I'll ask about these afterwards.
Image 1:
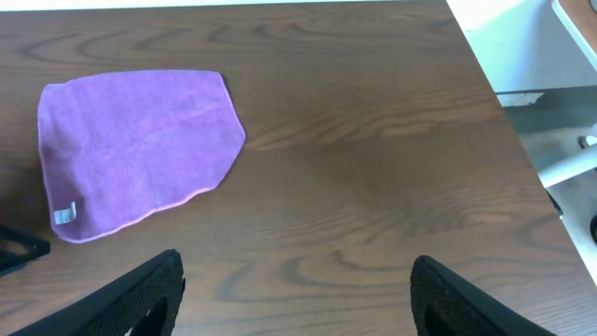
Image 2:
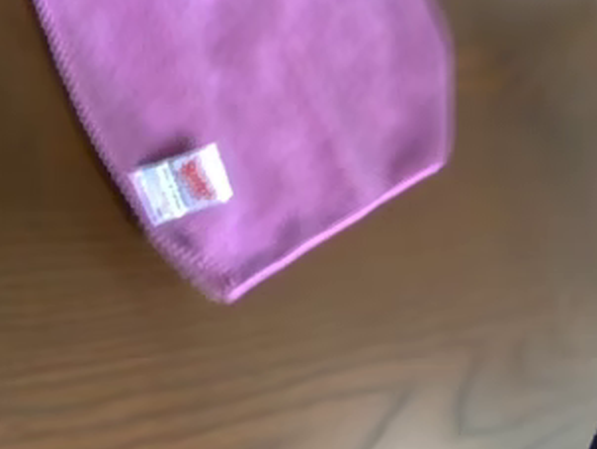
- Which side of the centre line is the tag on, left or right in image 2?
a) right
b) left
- b) left
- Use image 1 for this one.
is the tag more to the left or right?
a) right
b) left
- b) left
